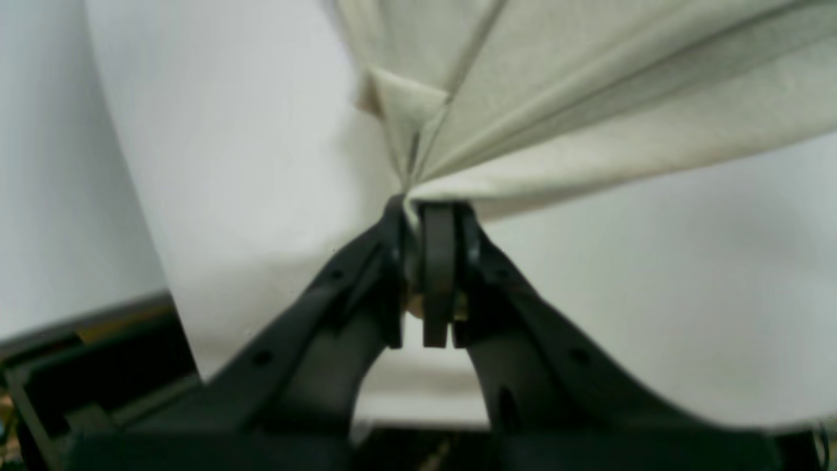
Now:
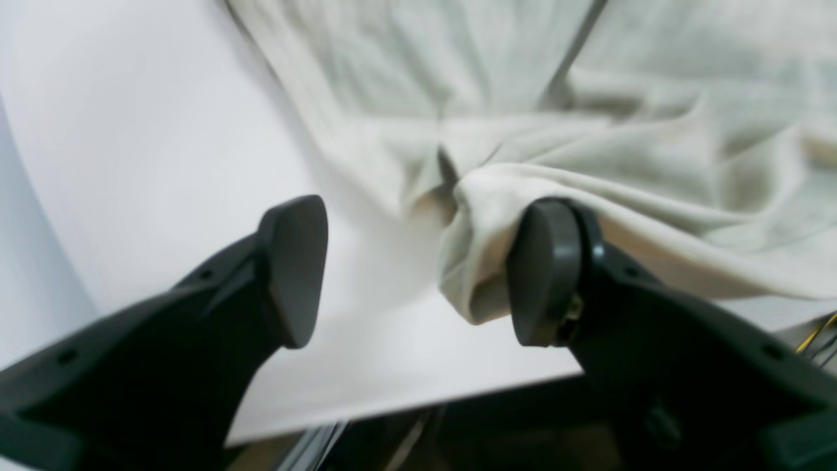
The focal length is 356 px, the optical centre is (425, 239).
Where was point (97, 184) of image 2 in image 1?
[187, 175]
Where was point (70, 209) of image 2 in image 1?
[166, 193]
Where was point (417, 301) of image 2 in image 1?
hidden
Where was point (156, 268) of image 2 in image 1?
[220, 254]
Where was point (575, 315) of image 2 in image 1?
on the gripper
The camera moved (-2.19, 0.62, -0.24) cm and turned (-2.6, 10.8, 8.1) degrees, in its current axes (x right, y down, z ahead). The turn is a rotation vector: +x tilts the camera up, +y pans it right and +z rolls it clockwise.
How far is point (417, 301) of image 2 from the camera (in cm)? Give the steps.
Match in image 1: hidden, so can't triangulate
Depth by eye ≈ 20.8 cm
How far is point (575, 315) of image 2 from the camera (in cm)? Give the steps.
Match in image 1: it moves with the camera, so can't triangulate
Depth by eye ≈ 8.3 cm
